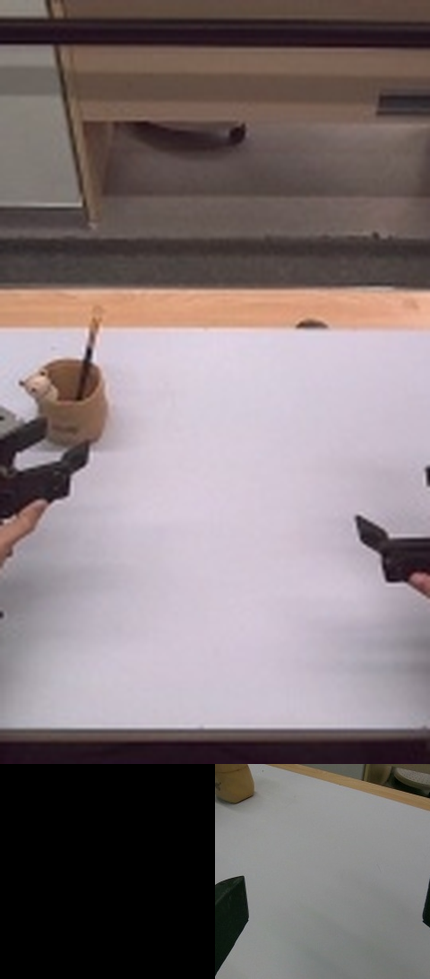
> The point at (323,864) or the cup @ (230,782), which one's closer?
The point at (323,864).
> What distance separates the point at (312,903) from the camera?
218 mm.
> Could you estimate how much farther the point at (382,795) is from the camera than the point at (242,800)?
64 mm.
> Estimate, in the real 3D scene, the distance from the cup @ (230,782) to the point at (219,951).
351 mm.
